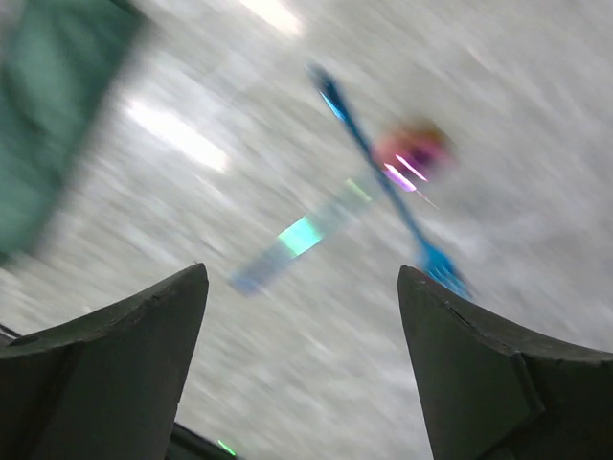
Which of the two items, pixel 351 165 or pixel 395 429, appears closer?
pixel 351 165

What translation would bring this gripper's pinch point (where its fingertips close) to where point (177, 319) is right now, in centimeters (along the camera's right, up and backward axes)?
(-3.7, -1.0, 3.2)

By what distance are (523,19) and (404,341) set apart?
0.256m

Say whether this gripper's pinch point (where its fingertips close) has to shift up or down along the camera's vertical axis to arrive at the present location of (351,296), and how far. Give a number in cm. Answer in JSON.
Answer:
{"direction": "down", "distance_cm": 4.0}

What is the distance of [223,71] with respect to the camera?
0.892 ft

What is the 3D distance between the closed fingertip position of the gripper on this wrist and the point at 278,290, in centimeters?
18.2

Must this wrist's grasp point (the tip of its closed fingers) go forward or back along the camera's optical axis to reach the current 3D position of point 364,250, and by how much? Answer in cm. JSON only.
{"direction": "forward", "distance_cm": 15.5}

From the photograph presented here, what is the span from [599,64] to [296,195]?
0.222 meters

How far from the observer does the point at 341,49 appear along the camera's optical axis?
0.846ft

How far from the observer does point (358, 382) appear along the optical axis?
34.8cm

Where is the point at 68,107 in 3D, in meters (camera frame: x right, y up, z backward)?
(-0.182, 0.089, -0.277)

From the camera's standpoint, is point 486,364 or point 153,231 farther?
point 153,231

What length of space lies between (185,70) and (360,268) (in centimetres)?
20.3

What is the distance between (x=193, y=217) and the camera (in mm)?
312

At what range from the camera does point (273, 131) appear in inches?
11.10

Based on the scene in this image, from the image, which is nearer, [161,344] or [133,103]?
[161,344]

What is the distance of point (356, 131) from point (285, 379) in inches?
9.28

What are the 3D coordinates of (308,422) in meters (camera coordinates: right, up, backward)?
(-0.005, -0.192, -0.371)

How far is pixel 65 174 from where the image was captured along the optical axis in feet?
0.983

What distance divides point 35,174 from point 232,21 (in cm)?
19.4

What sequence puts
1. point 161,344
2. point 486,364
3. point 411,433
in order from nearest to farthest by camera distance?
point 486,364, point 161,344, point 411,433

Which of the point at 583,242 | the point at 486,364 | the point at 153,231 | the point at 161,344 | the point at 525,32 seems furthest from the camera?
the point at 153,231

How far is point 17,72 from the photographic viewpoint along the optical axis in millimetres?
267

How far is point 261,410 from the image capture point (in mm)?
373

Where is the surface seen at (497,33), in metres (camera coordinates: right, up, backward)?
(0.120, 0.127, -0.244)

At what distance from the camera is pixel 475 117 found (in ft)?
0.859

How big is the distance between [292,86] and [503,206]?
179mm
